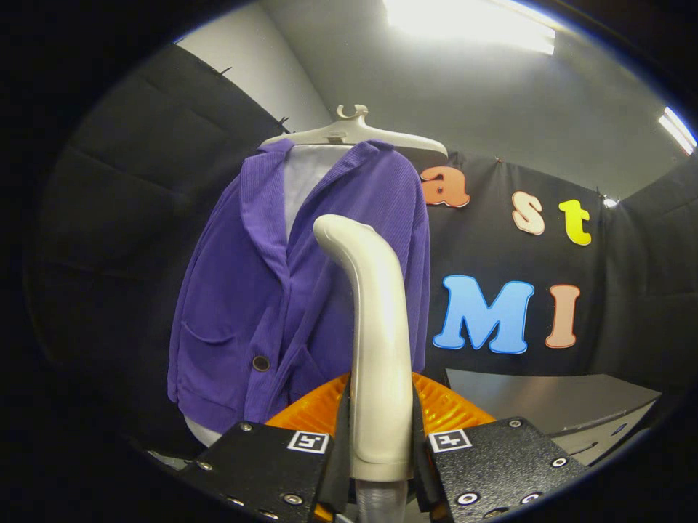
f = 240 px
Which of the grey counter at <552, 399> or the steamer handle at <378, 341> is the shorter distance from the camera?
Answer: the steamer handle
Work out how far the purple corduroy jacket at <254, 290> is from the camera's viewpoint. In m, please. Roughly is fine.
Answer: 0.29 metres
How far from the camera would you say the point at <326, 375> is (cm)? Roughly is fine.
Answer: 24 centimetres
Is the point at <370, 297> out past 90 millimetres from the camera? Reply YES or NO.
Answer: YES
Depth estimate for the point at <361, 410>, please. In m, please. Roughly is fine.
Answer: 0.09 metres
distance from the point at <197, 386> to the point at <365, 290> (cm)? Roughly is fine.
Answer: 36 centimetres
